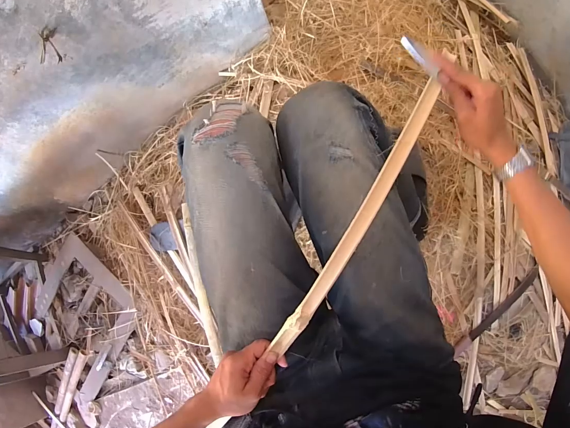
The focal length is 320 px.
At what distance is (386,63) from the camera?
0.773 metres

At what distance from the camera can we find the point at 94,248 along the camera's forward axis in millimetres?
939

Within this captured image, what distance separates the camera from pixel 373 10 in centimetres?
77.0

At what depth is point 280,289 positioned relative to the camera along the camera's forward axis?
1.244ft

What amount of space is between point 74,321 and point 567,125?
1721mm

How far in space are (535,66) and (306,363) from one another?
3.316 feet

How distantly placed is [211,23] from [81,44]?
0.322 meters

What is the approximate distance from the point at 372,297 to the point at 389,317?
0.036 meters

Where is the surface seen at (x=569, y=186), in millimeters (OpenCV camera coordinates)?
(780, -50, 615)

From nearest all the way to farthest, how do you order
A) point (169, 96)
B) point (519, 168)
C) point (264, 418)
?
1. point (519, 168)
2. point (264, 418)
3. point (169, 96)

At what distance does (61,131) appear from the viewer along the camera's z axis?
66.5cm

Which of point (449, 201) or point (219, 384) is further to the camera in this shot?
point (449, 201)

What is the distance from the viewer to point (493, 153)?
329mm

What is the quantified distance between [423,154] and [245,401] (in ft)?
2.332

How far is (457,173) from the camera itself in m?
0.740

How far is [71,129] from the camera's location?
2.238ft

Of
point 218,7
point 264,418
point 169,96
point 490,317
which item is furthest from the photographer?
point 169,96

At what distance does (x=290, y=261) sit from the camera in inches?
15.19

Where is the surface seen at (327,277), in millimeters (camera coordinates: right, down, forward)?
(47, 73, 361)

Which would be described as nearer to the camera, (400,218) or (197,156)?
(197,156)

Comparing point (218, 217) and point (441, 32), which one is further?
point (441, 32)

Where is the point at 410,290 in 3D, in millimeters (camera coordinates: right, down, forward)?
(152, 98, 367)

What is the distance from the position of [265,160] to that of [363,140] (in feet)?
0.382
